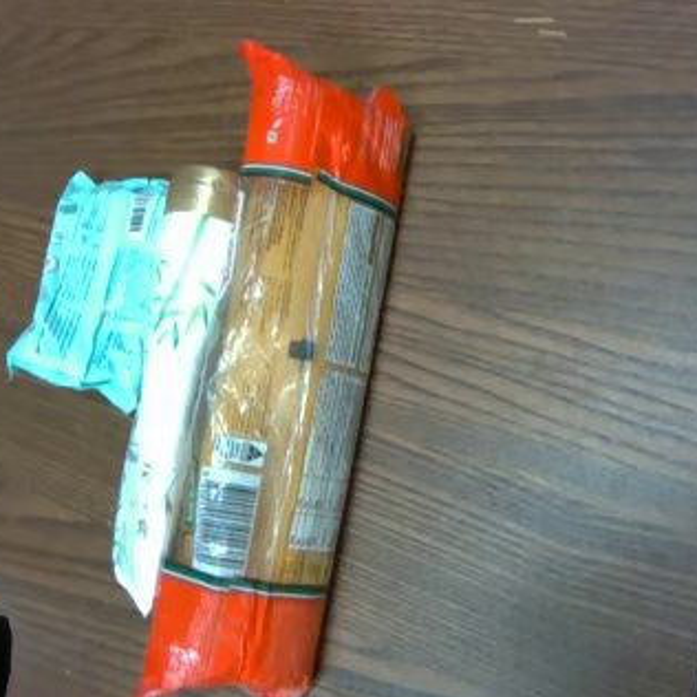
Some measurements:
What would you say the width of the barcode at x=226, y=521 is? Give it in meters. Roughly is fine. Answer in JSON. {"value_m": 0.02}
